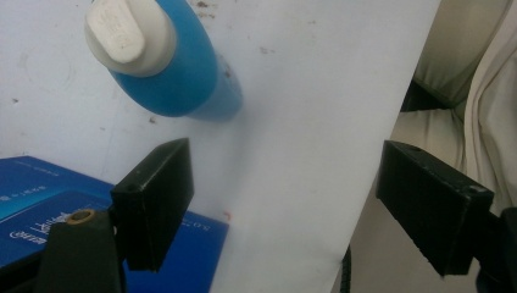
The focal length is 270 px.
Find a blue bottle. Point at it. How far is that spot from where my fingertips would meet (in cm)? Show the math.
Where the fingertips would meet: pixel (281, 164), depth ≈ 11.4 cm
Blue bottle: pixel (148, 39), depth ≈ 9.8 cm
Forward = object depth - fingertip depth = 9.8 - 11.4 = -1.6 cm
Right of the fingertips ≈ -5.1 cm
Down from the fingertips ≈ -4.7 cm
Distance = √(forward² + right² + down²) = √((-1.6)² + (-5.1)² + (-4.7)²) = 7.1 cm
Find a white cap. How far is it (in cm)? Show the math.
Location: (129, 32)
Edges: (87, 38), (174, 38)
Size in the image = 174 - 87 = 87 px
Real size ≈ 3.2 cm
Distance = focal length · real size / size in the image = 270 · 3.2 / 87 = 9.9 cm
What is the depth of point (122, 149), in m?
0.297
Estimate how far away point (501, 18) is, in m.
0.379
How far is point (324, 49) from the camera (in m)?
0.284
